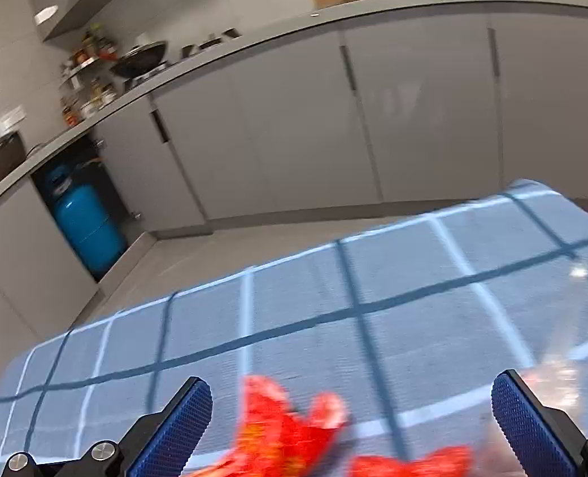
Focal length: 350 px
Query: camera distance: the spot at (538, 337) less than the spot at (178, 22)? True or false?
Result: true
Query: Estimate the real-world distance between the spot at (262, 35) and the spot at (369, 55).
Result: 34.5 centimeters
Query: When you look at this picture and think about how far things are from the camera, which would you say is nearer, the spot at (513, 344) or the spot at (262, 35)?
Result: the spot at (513, 344)
